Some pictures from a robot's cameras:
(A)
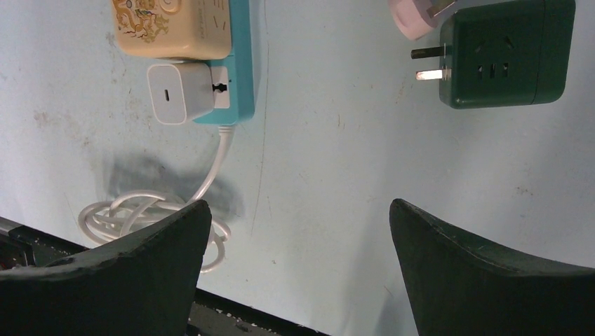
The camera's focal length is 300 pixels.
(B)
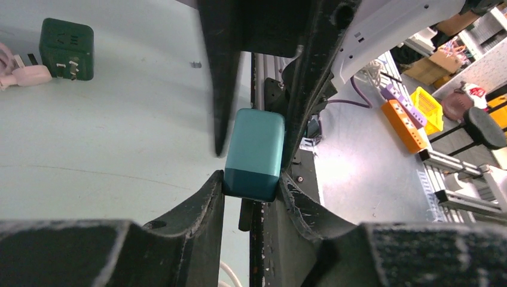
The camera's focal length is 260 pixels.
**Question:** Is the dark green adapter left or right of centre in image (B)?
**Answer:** Left.

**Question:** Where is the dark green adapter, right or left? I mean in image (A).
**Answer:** Right.

